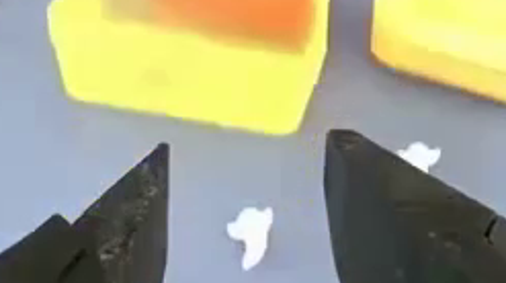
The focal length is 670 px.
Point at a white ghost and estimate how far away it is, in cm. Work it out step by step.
Position in the image: (248, 232)
Endpoints: (249, 208), (249, 269)
Apparent span = 269 − 208 = 61 px
True span ≈ 3.4 cm
Distance = focal length × true span / apparent span = 670 × 3.4 / 61 = 37.3 cm
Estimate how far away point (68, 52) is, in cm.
44.3
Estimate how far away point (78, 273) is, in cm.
6.1
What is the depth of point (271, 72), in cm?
42.0
